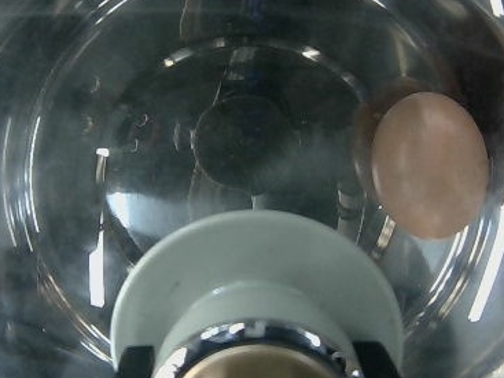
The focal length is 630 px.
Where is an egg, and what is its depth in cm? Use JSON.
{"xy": [430, 167], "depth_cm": 23.5}
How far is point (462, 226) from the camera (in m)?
0.24
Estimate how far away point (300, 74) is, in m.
0.27
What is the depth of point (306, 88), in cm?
27.2
